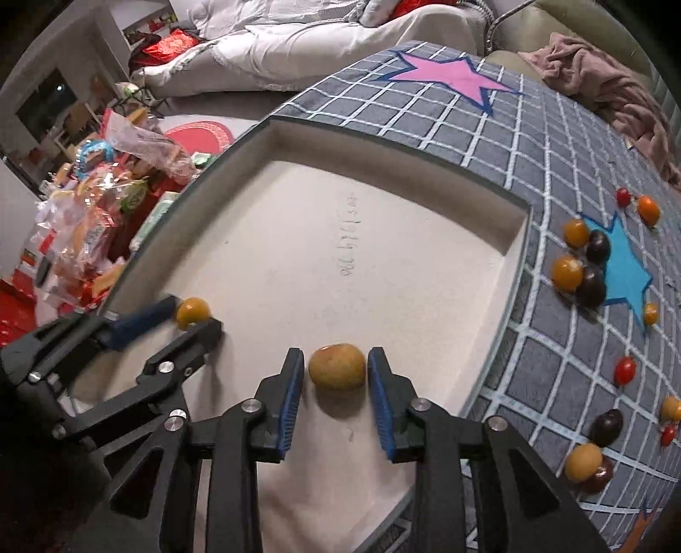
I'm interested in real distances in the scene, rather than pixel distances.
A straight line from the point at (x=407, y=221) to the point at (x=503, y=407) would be 12.7 cm long.
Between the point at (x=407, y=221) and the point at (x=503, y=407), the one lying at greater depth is the point at (x=407, y=221).
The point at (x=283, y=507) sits 10.4 cm from the camera.
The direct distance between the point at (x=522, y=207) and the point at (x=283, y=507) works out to 21.9 cm.
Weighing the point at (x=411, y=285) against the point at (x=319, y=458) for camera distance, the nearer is the point at (x=319, y=458).
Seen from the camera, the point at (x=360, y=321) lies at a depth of 13.9 cm.
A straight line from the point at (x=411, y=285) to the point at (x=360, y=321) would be 3.5 cm long.
